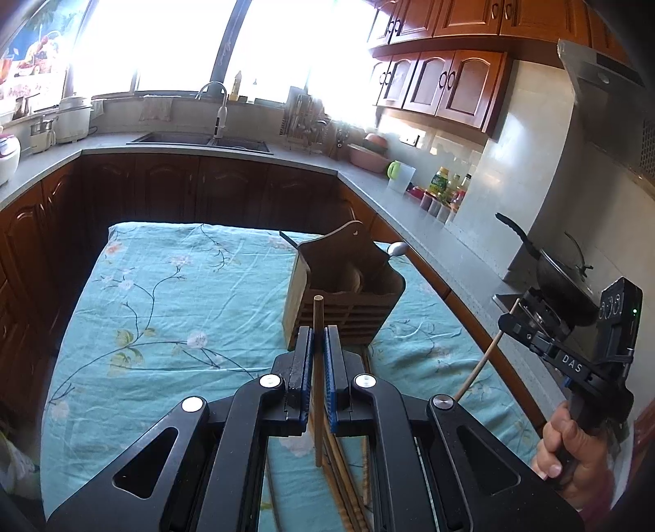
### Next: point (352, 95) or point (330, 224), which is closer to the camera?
Point (330, 224).

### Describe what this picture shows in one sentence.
A black two-jawed gripper reaches over a table with a blue floral cloth, chopsticks and a brown utensil holder in a kitchen with dark wooden cabinets, while a hand holds another black gripper device at the right.

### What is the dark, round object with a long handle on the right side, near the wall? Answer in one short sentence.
It is a cooking pan.

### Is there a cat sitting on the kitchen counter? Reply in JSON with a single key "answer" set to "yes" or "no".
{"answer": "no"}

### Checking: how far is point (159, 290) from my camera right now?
14.1 inches.

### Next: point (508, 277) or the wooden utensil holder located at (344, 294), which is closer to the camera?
The wooden utensil holder located at (344, 294).

